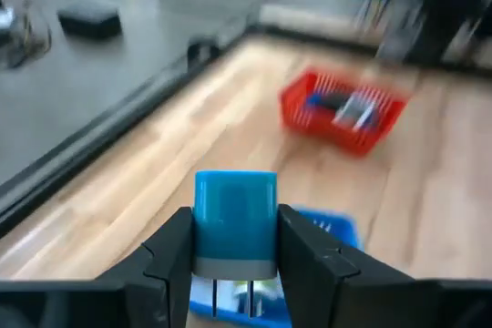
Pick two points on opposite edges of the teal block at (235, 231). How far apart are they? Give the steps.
Actual span ≈ 3.3 cm
Edge pixels: (235, 170), (235, 280)
Span in pixels = 280 - 170 = 110 px
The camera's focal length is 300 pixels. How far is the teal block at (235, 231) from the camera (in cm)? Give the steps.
Depth = focal length × actual span / span in pixels = 300 × 3.3 / 110 = 9.0 cm
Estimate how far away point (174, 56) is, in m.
2.421
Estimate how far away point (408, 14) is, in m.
0.585
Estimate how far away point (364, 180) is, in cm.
38.1
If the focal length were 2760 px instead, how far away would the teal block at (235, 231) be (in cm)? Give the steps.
Depth = focal length × actual span / span in pixels = 2760 × 3.3 / 110 = 82.8 cm
